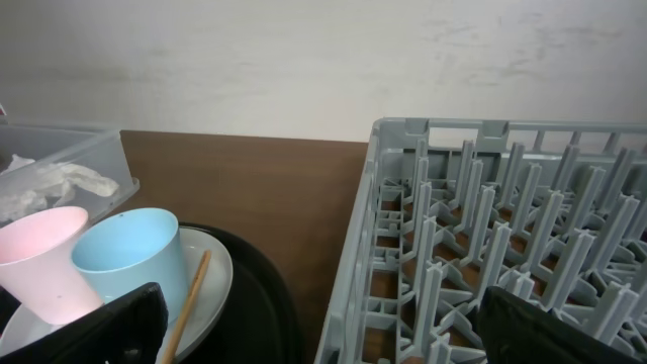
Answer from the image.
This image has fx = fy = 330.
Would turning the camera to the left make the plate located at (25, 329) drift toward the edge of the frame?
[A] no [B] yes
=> [A] no
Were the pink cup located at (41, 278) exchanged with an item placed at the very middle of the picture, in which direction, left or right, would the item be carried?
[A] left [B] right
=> [A] left
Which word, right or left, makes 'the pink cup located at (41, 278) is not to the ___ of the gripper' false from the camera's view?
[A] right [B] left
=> [B] left
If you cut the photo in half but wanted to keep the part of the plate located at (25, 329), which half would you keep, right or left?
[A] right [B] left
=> [B] left
